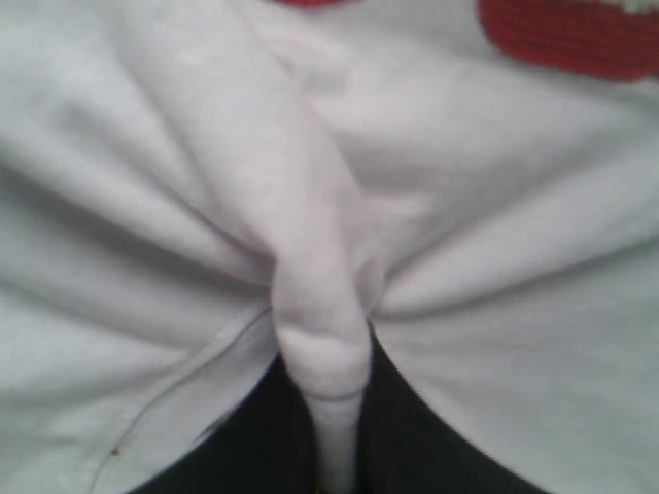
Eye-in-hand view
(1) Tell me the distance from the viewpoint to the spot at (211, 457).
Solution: The depth is 0.066 metres.
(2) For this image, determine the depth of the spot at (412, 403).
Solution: Depth: 0.081 metres.
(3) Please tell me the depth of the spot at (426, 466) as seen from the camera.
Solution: It's 0.064 metres away.
